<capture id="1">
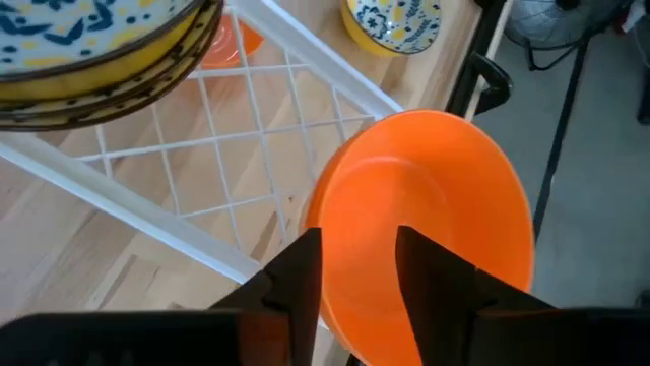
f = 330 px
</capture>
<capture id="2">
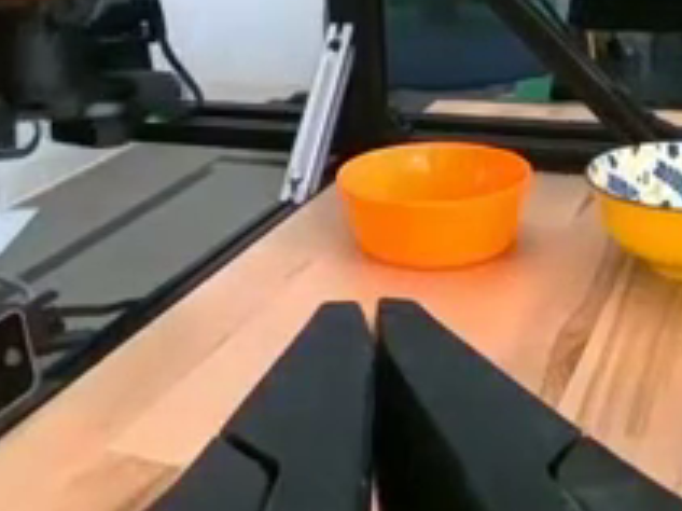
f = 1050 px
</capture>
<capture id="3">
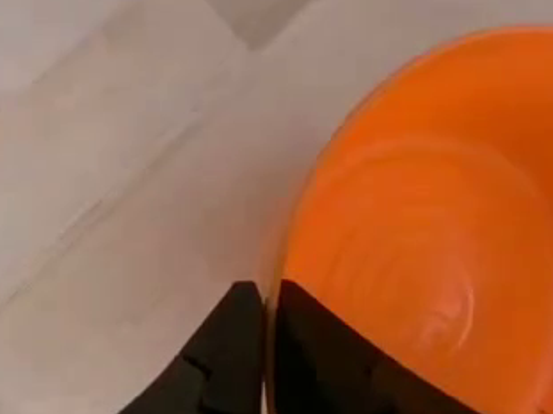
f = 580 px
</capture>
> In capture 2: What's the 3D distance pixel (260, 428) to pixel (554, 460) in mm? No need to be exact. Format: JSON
{"result_mm": 20}
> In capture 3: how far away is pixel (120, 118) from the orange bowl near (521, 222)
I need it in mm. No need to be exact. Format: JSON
{"result_mm": 115}
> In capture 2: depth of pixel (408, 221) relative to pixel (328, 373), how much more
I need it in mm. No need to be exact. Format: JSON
{"result_mm": 535}
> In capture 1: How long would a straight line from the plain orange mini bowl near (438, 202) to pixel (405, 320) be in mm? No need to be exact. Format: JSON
{"result_mm": 66}
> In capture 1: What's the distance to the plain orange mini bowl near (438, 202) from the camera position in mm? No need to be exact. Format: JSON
{"result_mm": 186}
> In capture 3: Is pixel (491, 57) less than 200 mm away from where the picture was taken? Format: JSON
{"result": true}
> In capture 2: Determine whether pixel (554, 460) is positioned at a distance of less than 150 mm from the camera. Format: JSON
{"result": true}
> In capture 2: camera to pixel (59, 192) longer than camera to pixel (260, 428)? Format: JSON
{"result": true}
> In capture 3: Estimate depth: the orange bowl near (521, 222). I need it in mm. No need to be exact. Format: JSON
{"result_mm": 155}
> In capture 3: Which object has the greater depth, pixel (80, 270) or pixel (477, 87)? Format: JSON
{"result": "pixel (80, 270)"}
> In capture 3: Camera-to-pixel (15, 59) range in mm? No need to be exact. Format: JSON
{"result_mm": 164}
